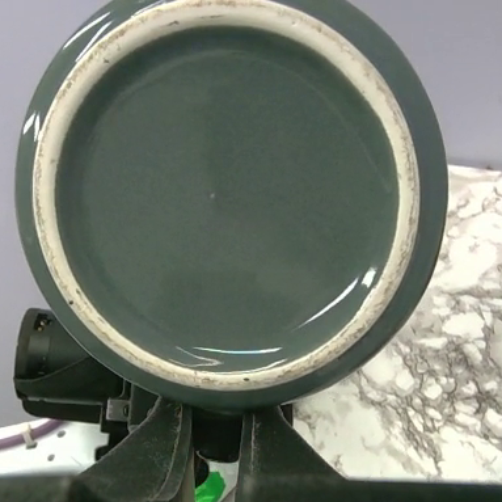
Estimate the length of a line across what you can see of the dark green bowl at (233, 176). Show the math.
True span: about 8.2 cm
Edges: (17, 204), (444, 204)
Span in pixels = 444 - 17 = 427 px
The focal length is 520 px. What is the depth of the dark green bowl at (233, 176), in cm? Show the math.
Distance = focal length * true span / span in pixels = 520 * 8.2 / 427 = 10.0 cm
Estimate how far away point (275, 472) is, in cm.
7.9
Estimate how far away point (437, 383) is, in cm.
63.6
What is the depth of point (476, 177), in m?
0.806
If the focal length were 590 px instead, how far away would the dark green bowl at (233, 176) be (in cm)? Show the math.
Distance = focal length * true span / span in pixels = 590 * 8.2 / 427 = 11.3 cm
